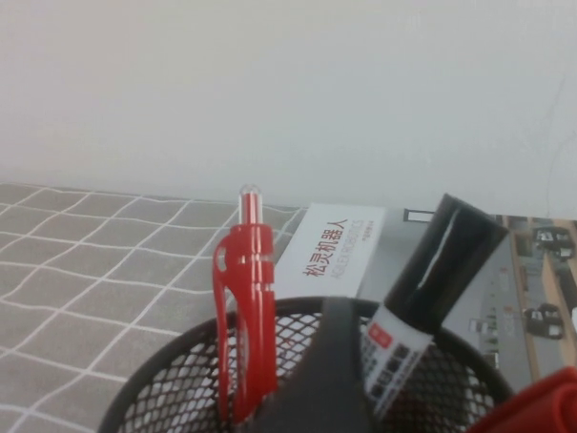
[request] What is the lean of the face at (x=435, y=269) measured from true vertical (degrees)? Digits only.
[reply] 31
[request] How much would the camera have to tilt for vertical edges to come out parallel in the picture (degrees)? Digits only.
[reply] 27
